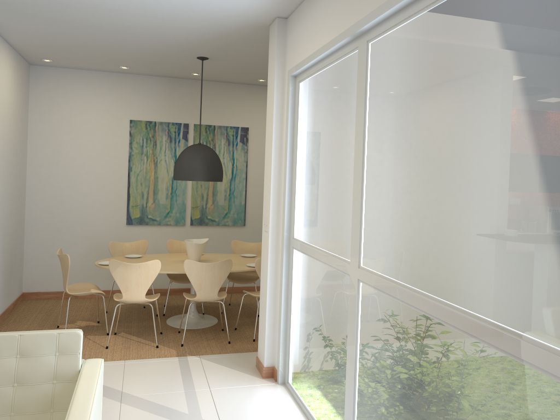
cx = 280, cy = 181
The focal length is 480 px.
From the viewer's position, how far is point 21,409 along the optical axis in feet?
7.86

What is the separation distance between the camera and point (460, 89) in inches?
78.6

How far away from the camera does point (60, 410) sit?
8.02 feet

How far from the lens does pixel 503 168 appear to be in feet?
5.72

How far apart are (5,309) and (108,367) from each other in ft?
7.14

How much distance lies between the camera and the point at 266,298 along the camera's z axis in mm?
4303

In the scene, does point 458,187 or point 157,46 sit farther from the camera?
point 157,46

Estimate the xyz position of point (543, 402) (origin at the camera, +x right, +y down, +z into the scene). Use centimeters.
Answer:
(84, 70, 154)

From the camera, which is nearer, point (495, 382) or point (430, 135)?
point (495, 382)

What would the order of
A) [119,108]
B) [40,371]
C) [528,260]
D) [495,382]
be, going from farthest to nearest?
[119,108] > [40,371] > [495,382] > [528,260]

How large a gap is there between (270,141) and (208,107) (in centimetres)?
316

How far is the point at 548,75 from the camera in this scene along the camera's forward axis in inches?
61.5

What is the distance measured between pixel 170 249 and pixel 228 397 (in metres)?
2.93

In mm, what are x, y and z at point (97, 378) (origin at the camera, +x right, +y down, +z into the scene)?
(-911, 979, 2410)

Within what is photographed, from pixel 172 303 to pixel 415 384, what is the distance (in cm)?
494

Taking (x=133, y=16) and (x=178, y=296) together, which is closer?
(x=133, y=16)

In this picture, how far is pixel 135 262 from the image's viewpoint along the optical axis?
5.67 metres

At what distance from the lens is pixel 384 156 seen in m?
2.61

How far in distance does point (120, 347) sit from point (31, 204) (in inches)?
110

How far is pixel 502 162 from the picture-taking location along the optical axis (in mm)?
1748

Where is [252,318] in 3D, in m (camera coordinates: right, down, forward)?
(-0.34, 1.73, 6.12)

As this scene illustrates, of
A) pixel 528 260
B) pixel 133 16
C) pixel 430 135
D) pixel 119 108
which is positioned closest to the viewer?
pixel 528 260

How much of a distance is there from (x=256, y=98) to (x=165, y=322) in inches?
139
